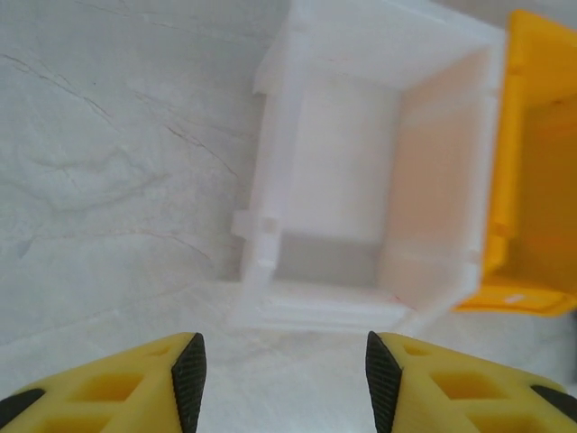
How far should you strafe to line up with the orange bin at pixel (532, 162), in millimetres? The left/right displacement of the orange bin at pixel (532, 162) relative to the tool tip is 203 mm to the right.
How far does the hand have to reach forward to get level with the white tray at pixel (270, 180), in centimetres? The approach-axis offset between the TCP and the white tray at pixel (270, 180) is 7.5 cm.
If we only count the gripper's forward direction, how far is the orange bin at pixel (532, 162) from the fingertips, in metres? Looking down the gripper's axis, the fingertips are behind the orange bin at pixel (532, 162) by 0.209 m.
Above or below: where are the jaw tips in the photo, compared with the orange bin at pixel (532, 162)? The jaw tips appear below the orange bin at pixel (532, 162) in the photo.
